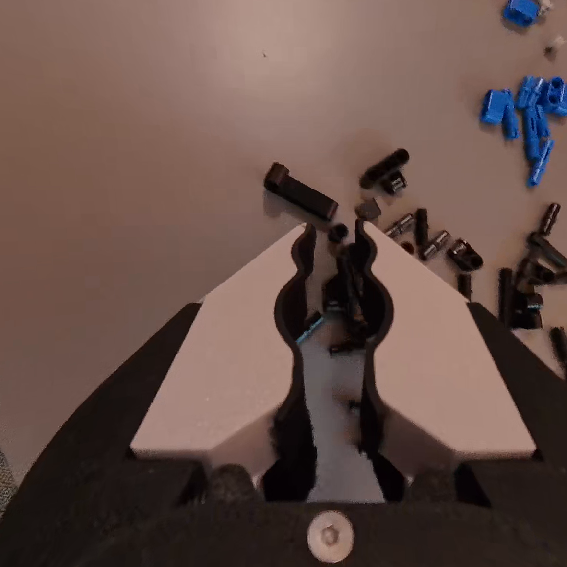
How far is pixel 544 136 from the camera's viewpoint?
17.0cm

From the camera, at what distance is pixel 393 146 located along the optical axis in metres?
0.171

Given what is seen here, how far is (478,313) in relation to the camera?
0.087 meters

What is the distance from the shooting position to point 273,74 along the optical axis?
0.170 m

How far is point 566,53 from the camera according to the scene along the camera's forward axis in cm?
17.6

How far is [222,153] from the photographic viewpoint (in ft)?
0.549

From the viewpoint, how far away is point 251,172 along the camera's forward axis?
0.167 meters

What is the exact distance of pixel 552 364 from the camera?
17.0cm

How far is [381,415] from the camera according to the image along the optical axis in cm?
7.0
